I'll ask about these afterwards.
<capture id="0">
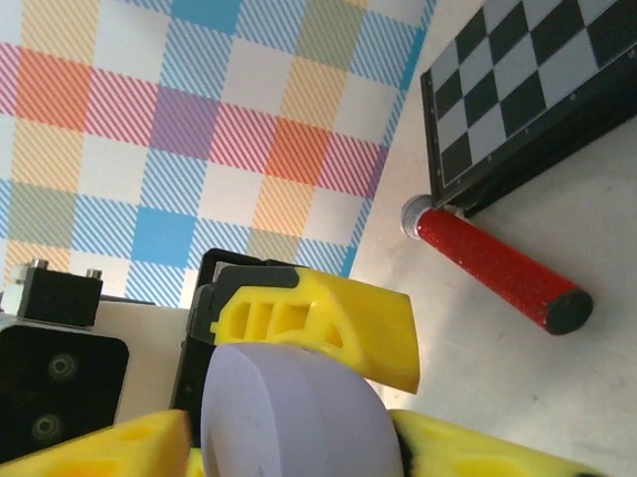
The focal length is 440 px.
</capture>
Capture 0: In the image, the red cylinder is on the right.
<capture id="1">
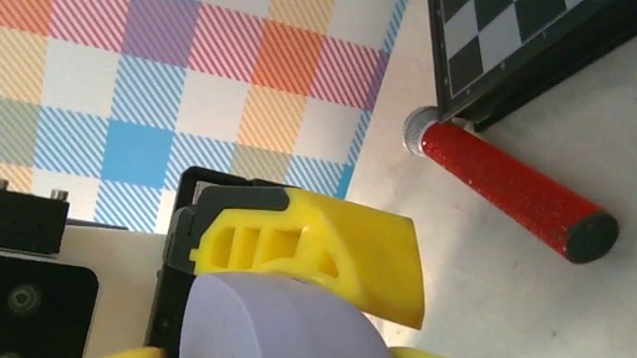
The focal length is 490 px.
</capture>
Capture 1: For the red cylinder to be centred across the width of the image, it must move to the left.
